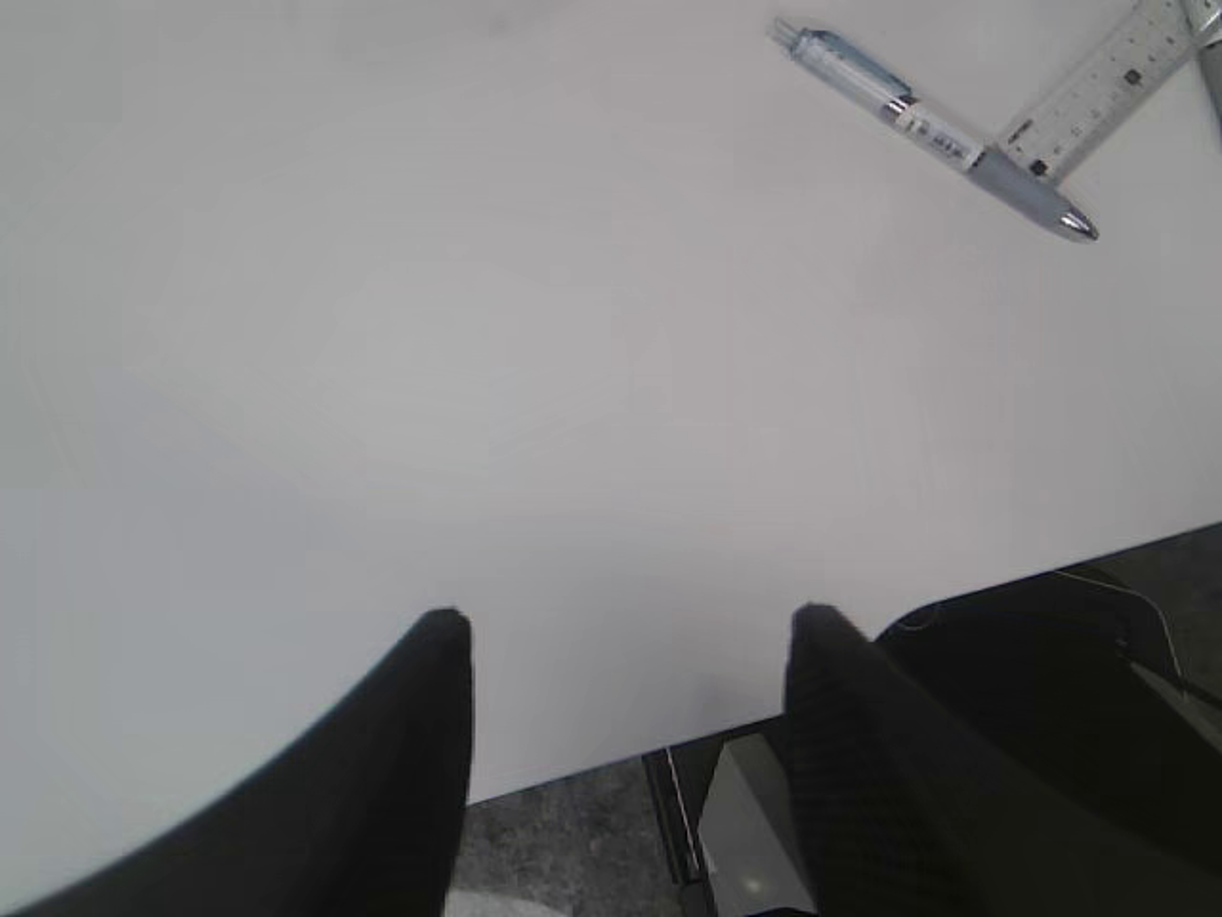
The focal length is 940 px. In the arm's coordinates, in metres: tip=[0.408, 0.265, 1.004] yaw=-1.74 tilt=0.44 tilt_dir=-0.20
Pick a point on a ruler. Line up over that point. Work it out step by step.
Ruler: at (1159, 37)
Where the gripper would land: (613, 554)
Offset right in the image ≈ 0.212 m
Offset up in the image ≈ 0.202 m
Image right, in the arm's axes = (cos(yaw), sin(yaw)) = (cos(-1.74), sin(-1.74)) = (-0.168, -0.986)
Image up, in the arm's axes = (-sin(yaw), cos(yaw)) = (0.986, -0.168)
Move = offset right * image right + offset up * image up = 0.212 * (-0.168, -0.986) + 0.202 * (0.986, -0.168) = (0.164, -0.243) m
Goal = tip + move = (0.408, 0.265) + (0.164, -0.243) = (0.572, 0.022) m
Distance to move = sqrt(0.164^2 + (-0.243)^2) = 0.293 m
Lined up before the move (within 0.02 m)? 0.293 >= 0.02, so no
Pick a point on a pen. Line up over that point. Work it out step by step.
Pen: at (821, 52)
Where the gripper would land: (613, 554)
Offset right in the image ≈ 0.080 m
Offset up in the image ≈ 0.193 m
Image right, in the arm's axes = (cos(yaw), sin(yaw)) = (cos(-1.74), sin(-1.74)) = (-0.168, -0.986)
Image up, in the arm's axes = (-sin(yaw), cos(yaw)) = (0.986, -0.168)
Move = offset right * image right + offset up * image up = 0.080 * (-0.168, -0.986) + 0.193 * (0.986, -0.168) = (0.177, -0.111) m
Goal = tip + move = (0.408, 0.265) + (0.177, -0.111) = (0.585, 0.154) m
Distance to move = sqrt(0.177^2 + (-0.111)^2) = 0.209 m
Lined up before the move (within 0.02 m)? 0.209 >= 0.02, so no
